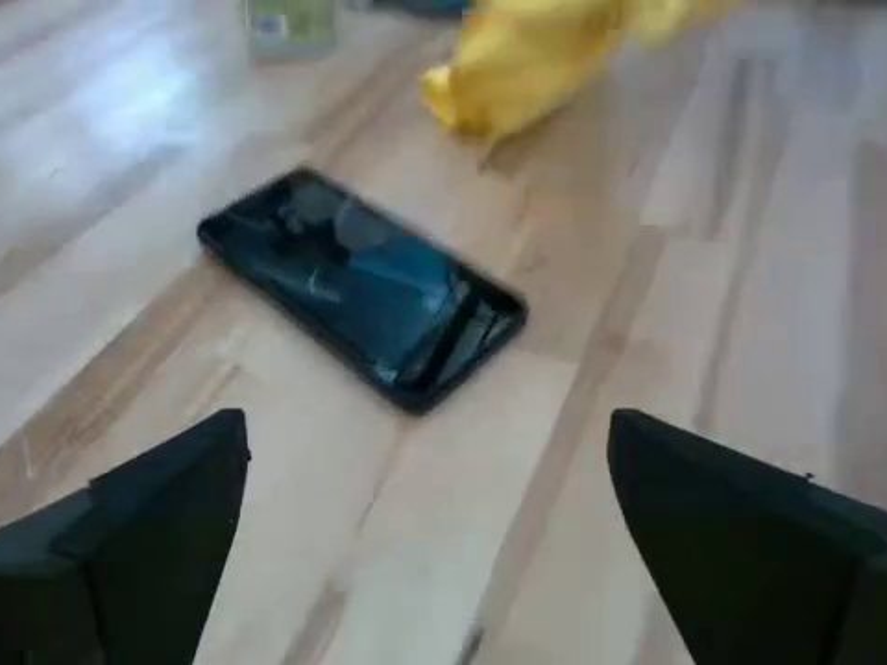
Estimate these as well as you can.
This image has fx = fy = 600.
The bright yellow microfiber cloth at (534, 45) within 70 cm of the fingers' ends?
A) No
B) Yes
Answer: B) Yes
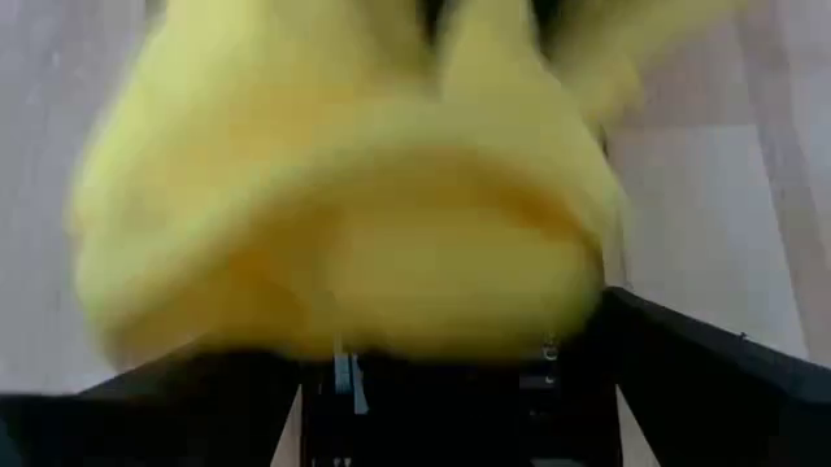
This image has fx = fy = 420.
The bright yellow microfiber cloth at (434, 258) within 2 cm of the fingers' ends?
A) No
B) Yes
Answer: A) No
